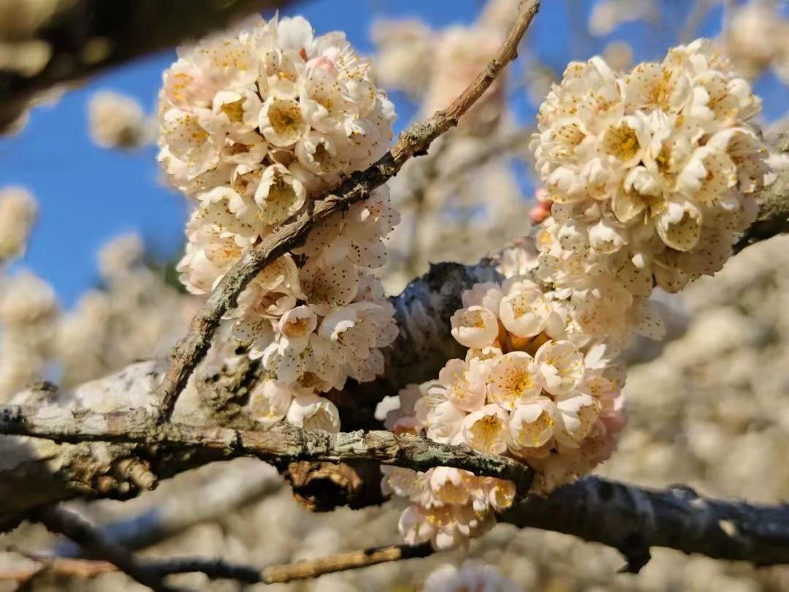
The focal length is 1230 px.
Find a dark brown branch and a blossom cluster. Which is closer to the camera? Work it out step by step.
Dark brown branch: at (230, 570), depth: about 41.2 cm
Blossom cluster: at (584, 277), depth: about 32.2 cm
Depths: 32.2 < 41.2
Closer: blossom cluster
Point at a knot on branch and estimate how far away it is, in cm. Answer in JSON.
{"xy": [334, 484], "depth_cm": 36.0}
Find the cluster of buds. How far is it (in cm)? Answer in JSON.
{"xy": [263, 178], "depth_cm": 30.8}
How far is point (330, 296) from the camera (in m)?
0.330
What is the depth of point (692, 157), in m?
0.295
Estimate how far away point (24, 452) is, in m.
0.355
